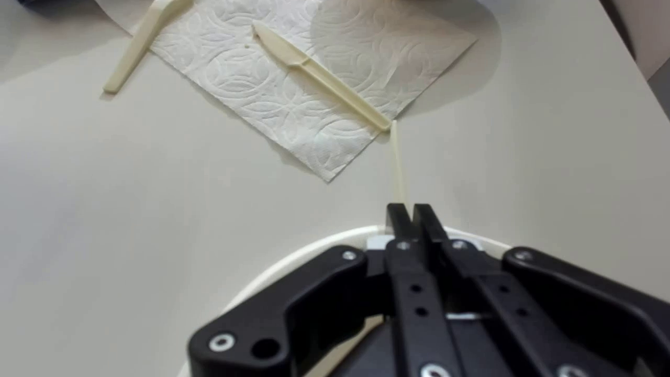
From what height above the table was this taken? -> 0.196 metres
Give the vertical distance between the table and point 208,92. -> 0.000 metres
